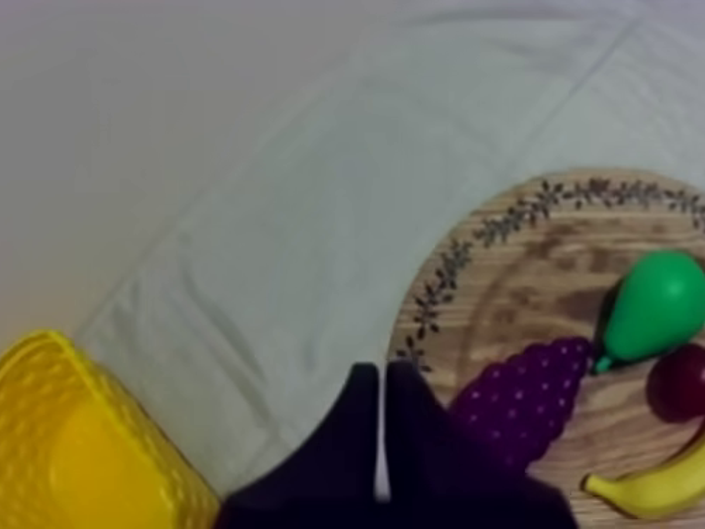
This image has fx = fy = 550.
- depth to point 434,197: 44.5cm.
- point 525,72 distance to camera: 46.7cm.
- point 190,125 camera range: 45.6cm.
